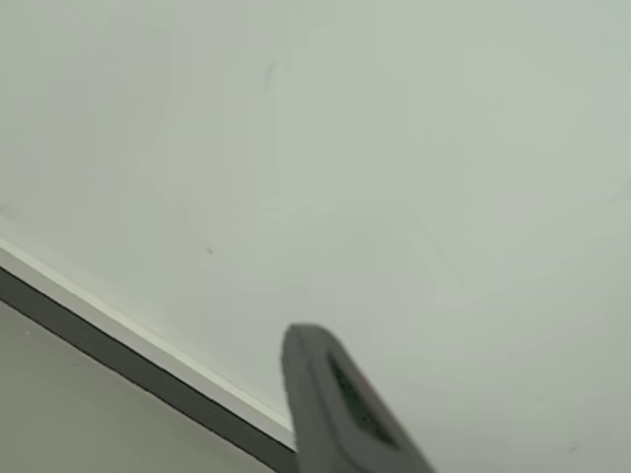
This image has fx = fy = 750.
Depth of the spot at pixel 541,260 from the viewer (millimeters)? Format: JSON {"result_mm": 801}
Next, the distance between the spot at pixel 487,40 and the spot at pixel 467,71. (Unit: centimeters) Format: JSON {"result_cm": 2.8}
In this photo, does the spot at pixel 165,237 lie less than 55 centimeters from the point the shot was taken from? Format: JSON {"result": false}
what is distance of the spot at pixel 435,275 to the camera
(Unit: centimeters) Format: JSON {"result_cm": 80.2}
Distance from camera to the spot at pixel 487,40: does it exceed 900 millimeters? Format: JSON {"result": false}
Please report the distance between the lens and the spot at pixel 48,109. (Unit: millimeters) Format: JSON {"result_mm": 676}
